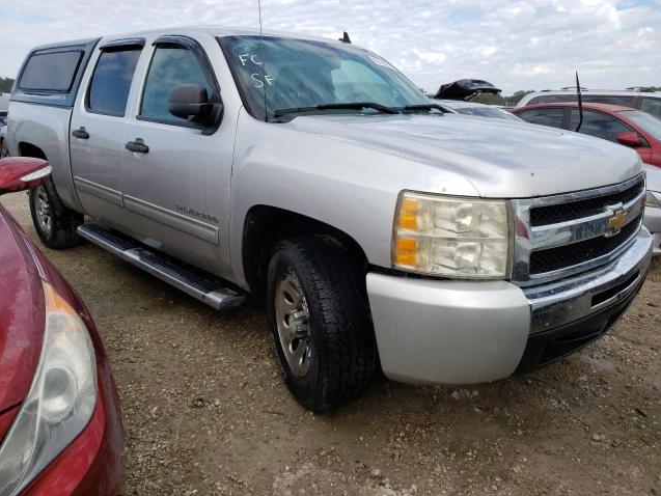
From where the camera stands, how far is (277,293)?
2586mm

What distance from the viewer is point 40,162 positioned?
2.12m

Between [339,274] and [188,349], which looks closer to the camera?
[339,274]

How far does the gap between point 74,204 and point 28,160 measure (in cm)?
253

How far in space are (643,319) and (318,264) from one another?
2.56m

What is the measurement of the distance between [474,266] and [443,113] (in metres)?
1.76

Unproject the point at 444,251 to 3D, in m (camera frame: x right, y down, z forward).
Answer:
(0.39, 0.01, 1.85)

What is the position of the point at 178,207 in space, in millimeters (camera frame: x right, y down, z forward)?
(-853, -231, 3026)

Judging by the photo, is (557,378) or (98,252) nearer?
(557,378)

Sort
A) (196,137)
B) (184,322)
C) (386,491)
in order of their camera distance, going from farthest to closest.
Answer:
(184,322) > (196,137) > (386,491)

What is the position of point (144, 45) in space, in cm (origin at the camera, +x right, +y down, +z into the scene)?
(-121, -132, 349)

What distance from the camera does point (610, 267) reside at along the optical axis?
225 cm

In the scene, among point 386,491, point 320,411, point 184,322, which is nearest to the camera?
point 386,491

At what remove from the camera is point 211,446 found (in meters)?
2.26

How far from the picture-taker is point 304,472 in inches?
83.4

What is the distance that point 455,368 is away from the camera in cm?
190

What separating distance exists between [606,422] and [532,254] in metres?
1.07

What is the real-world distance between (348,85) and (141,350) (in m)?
1.94

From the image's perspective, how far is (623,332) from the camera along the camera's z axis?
3.37 meters

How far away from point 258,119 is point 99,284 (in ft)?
7.45

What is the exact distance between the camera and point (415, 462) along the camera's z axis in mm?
2191

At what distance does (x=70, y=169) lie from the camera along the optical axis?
4.23 meters

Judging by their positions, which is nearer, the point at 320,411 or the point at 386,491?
the point at 386,491
